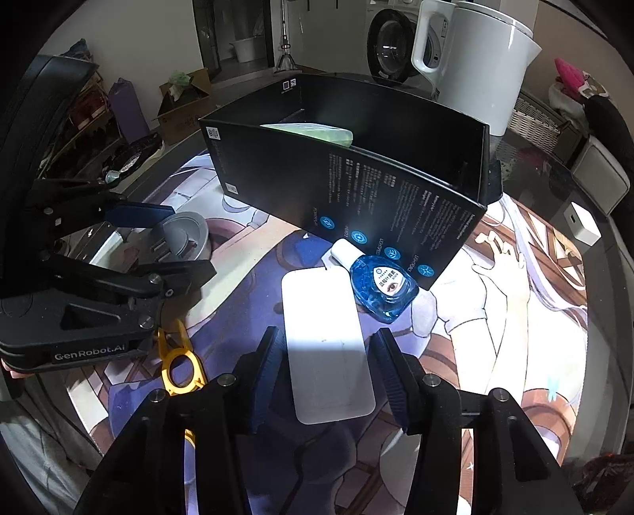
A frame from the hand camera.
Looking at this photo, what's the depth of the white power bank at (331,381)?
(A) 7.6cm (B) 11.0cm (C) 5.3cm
(B) 11.0cm
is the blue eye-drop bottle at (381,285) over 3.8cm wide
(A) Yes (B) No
(B) No
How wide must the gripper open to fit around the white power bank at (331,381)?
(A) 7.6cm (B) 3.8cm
(B) 3.8cm
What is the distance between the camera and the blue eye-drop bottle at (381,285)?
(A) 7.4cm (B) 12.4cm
(B) 12.4cm
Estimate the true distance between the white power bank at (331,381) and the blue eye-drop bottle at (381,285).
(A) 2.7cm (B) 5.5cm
(B) 5.5cm
